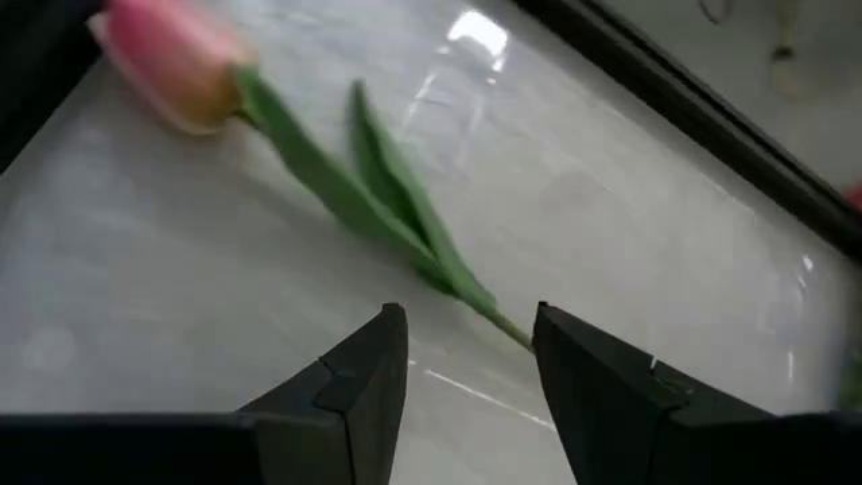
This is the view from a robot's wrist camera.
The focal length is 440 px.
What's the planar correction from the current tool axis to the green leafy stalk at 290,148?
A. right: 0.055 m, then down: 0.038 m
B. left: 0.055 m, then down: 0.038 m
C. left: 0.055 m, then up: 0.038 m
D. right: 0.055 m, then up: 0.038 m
C

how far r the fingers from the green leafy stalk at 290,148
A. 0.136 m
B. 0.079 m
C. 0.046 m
B

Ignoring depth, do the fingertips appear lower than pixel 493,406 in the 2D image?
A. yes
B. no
B

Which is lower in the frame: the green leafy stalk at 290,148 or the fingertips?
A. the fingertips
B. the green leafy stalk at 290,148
A

